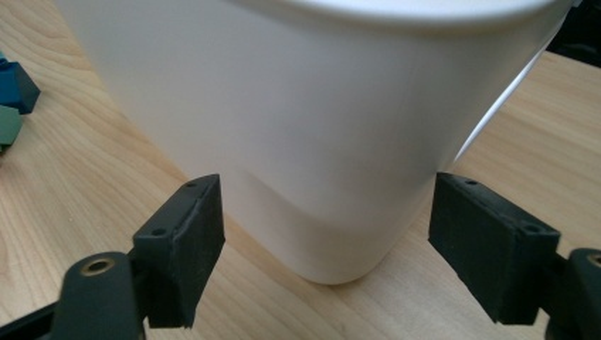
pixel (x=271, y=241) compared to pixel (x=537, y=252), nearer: Pixel (x=537, y=252).
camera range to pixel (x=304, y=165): 88 millimetres.
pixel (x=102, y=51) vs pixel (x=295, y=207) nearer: Pixel (x=295, y=207).
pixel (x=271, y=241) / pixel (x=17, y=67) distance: 256 millimetres.
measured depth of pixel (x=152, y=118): 183 millimetres.
